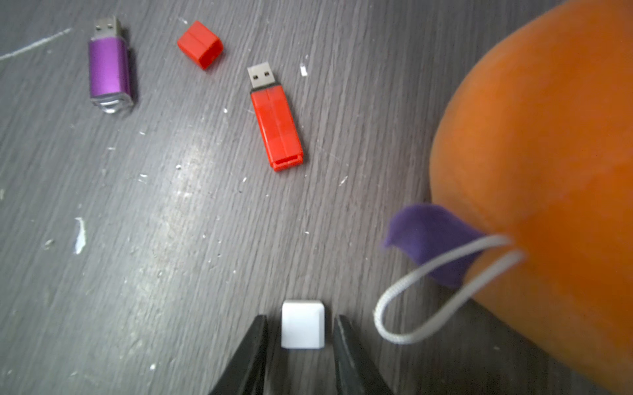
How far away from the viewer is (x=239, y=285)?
4.00 inches

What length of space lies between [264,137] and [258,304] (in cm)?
7.3

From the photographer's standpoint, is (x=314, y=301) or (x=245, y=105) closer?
(x=314, y=301)

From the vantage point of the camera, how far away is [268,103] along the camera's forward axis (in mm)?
110

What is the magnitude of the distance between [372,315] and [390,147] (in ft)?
0.253

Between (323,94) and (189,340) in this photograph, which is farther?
(323,94)

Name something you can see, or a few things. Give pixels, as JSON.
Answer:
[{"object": "purple tag", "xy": [432, 239]}]

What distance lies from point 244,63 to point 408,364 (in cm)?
16.1

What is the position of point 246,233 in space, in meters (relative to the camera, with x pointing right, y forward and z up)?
(-0.028, 0.106, -0.015)

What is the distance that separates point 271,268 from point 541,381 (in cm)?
12.8

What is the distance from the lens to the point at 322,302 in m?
0.101

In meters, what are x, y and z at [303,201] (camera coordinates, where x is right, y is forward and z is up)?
(-0.001, 0.109, -0.001)

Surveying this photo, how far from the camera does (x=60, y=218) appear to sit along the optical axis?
0.106 meters

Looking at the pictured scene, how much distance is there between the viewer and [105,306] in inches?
3.91

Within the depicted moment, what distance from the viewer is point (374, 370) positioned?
0.216 ft

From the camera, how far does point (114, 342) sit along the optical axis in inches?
3.81

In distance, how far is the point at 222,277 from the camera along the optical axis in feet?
0.336
